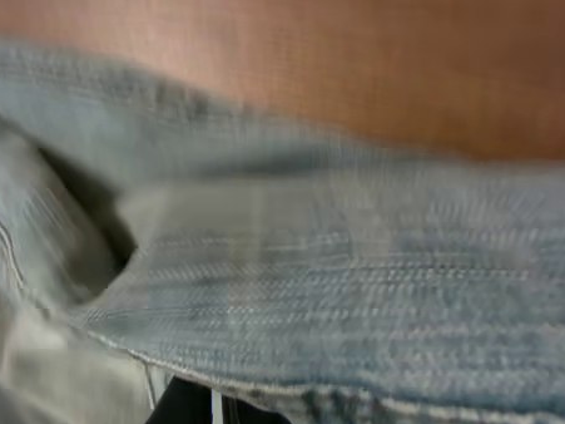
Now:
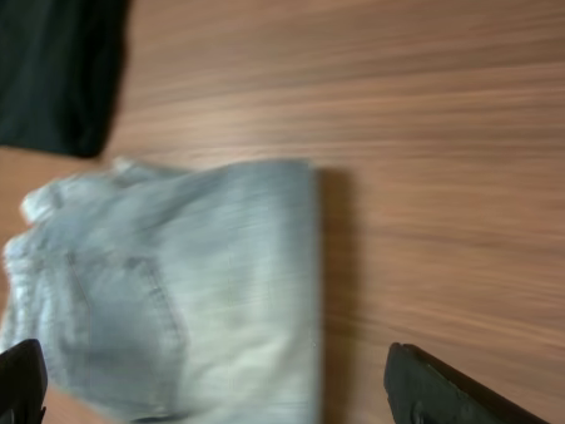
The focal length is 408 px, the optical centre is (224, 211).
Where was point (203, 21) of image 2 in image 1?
out of view
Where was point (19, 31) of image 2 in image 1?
out of view
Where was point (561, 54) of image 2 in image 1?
out of view
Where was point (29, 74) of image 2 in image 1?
out of view
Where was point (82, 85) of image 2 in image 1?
out of view
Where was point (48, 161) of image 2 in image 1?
out of view
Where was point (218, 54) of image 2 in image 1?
out of view
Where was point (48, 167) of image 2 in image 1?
out of view
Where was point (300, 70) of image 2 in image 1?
out of view
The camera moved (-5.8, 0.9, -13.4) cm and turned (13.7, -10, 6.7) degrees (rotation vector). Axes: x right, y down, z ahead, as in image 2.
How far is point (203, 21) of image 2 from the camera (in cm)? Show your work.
Same point in image 1: out of view, so can't triangulate
Depth ≈ 34.8 cm
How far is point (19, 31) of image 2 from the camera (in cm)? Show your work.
Same point in image 1: out of view, so can't triangulate
Depth ≈ 46.1 cm
